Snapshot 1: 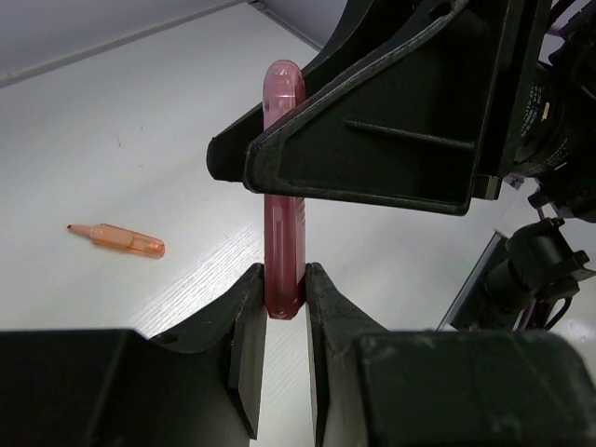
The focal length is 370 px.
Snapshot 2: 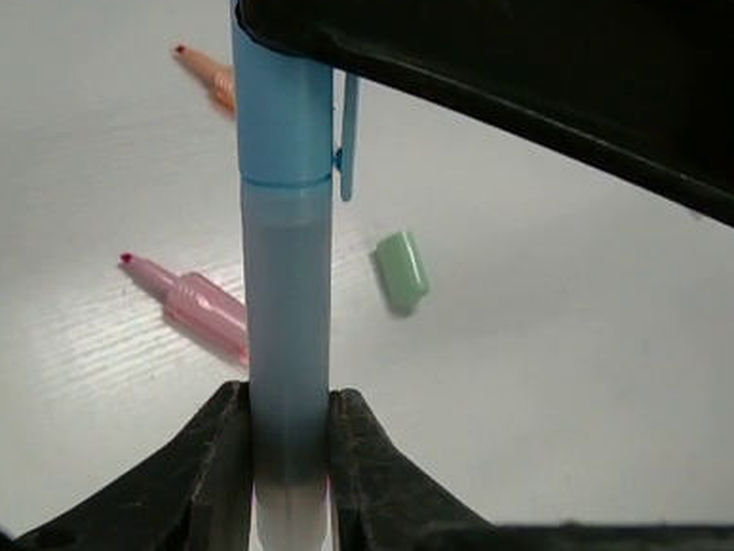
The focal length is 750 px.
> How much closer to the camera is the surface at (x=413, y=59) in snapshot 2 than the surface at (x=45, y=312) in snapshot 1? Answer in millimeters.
295
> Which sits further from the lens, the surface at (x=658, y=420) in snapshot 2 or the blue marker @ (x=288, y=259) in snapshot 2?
surface at (x=658, y=420) in snapshot 2
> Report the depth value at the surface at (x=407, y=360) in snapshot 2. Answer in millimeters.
429
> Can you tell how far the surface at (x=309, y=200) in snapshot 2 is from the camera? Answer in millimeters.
110
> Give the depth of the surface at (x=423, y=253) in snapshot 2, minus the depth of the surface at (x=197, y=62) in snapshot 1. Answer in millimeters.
-188
